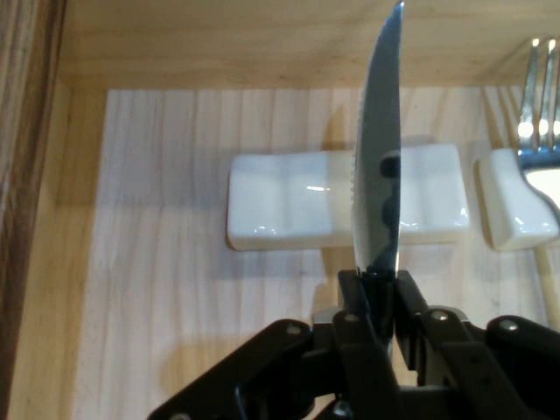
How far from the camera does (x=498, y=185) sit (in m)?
0.236

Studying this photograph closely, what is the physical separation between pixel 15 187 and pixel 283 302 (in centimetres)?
12.7

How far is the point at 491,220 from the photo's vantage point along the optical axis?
0.796 feet

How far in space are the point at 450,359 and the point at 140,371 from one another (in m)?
0.165

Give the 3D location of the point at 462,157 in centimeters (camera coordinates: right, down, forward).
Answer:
(8.7, -2.5, 25.5)

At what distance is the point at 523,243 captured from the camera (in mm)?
236

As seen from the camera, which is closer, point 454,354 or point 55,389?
point 454,354

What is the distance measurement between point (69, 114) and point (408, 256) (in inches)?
7.28

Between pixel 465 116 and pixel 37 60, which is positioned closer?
pixel 37 60

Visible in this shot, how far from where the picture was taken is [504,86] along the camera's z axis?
26.2 centimetres

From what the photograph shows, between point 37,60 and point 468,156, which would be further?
point 468,156

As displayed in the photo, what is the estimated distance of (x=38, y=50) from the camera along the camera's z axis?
166mm

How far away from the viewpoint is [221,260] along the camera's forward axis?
24.9 cm

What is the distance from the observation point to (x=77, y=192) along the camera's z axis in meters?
0.264

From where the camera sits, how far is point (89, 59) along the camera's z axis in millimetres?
249

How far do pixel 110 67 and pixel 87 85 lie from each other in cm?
2.5

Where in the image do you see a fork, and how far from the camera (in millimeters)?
(538, 105), 231 millimeters

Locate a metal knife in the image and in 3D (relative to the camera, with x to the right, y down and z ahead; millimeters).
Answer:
(378,167), at (30, -13, 162)

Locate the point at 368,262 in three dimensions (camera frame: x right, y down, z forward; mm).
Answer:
(29, 17, 171)
